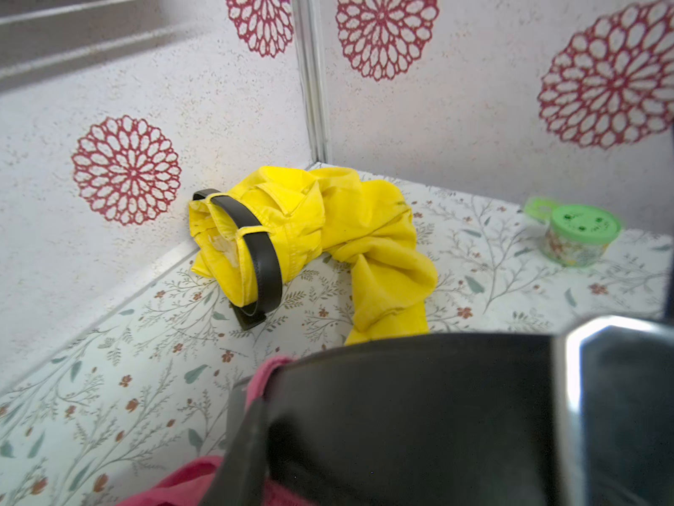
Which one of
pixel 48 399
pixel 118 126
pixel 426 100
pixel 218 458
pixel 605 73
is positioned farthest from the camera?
pixel 426 100

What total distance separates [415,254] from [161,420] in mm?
373

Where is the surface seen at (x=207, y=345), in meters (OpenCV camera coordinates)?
(-0.181, 0.121, 0.372)

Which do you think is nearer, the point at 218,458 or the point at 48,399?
the point at 218,458

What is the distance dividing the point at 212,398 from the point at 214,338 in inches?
3.14

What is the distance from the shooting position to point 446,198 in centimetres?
56.1

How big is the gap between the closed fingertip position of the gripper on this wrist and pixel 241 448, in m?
0.029

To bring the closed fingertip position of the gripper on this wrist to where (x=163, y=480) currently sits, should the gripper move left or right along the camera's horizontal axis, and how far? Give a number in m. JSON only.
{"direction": "left", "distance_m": 0.157}

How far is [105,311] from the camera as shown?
1.446 feet

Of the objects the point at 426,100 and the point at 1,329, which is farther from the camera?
the point at 426,100

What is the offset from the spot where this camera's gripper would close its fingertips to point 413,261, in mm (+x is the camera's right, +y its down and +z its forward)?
(113, -39, 308)

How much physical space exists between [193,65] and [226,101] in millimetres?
78

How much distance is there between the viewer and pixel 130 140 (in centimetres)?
40.9

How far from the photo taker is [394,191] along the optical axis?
17.94 inches

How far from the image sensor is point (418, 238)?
49.1 centimetres

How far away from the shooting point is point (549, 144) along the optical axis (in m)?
0.519

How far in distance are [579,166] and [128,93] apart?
723 millimetres

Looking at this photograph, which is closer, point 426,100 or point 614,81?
point 614,81

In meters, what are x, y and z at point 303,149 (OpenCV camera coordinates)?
(-0.093, -0.252, 0.731)

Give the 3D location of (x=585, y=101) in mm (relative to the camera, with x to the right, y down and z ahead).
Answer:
(360, -208, 468)

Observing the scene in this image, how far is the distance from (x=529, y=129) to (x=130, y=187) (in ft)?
2.216

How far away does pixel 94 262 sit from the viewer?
41.5cm

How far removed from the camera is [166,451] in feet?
0.934

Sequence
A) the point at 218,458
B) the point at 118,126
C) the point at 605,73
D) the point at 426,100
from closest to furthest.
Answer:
the point at 218,458, the point at 118,126, the point at 605,73, the point at 426,100

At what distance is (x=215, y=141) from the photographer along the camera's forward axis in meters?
0.526

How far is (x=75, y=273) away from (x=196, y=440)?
32.6cm

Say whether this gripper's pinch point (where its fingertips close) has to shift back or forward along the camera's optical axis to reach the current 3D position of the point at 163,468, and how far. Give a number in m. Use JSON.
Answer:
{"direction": "forward", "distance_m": 0.179}
